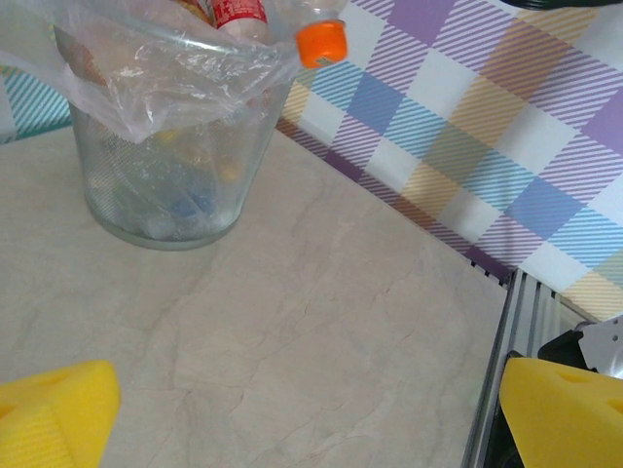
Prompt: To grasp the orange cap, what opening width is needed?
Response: 2.9 centimetres

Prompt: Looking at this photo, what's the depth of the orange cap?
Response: 22.5 centimetres

